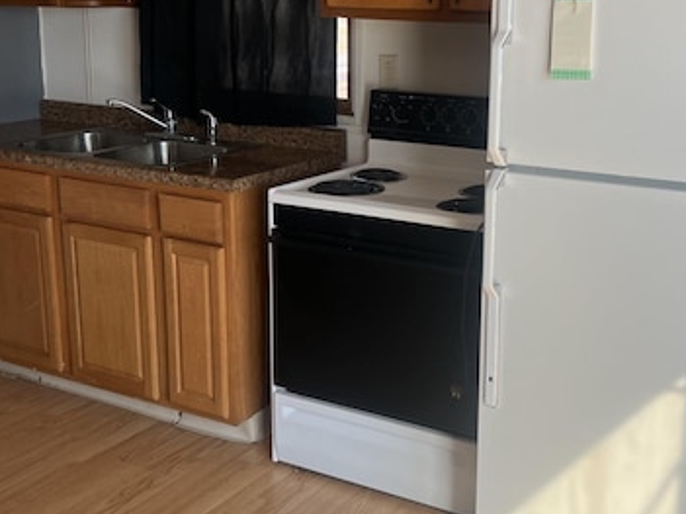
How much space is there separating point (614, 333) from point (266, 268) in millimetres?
1285

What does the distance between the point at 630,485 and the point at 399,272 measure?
32.1 inches

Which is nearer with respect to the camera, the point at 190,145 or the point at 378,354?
the point at 378,354

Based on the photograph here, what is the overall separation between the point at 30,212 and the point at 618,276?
214 cm

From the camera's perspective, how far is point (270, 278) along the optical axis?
2824 mm

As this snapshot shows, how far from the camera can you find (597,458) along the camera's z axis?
84.6 inches

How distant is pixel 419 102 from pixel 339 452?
3.67ft

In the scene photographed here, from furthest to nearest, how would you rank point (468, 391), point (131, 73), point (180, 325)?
point (131, 73) > point (180, 325) > point (468, 391)

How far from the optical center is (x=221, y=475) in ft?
9.72

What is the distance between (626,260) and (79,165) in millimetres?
1899

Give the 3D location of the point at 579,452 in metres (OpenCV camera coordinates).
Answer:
(0.55, 0.45, 2.17)

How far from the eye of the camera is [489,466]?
2.34m

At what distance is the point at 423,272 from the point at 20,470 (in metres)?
1.44

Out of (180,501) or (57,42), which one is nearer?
(180,501)

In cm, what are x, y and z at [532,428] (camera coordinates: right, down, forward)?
(45, 41, 224)

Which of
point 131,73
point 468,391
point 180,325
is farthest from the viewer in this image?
point 131,73

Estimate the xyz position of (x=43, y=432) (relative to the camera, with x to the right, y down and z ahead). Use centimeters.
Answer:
(-99, 58, 327)

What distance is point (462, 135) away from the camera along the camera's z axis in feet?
9.59

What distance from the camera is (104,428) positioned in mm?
3285

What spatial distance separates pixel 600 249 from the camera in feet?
6.62

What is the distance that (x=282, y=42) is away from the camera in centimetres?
325

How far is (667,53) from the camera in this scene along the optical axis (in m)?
1.84

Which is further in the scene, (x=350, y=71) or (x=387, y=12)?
(x=350, y=71)
